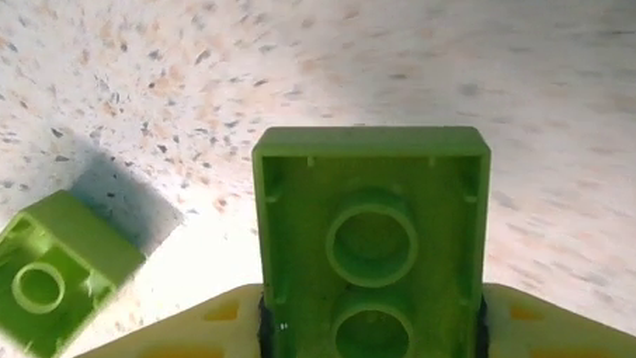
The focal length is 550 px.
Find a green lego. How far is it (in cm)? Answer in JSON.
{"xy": [372, 212], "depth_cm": 7.7}
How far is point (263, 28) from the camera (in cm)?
15.2
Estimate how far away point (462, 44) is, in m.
0.151
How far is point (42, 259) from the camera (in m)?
0.140
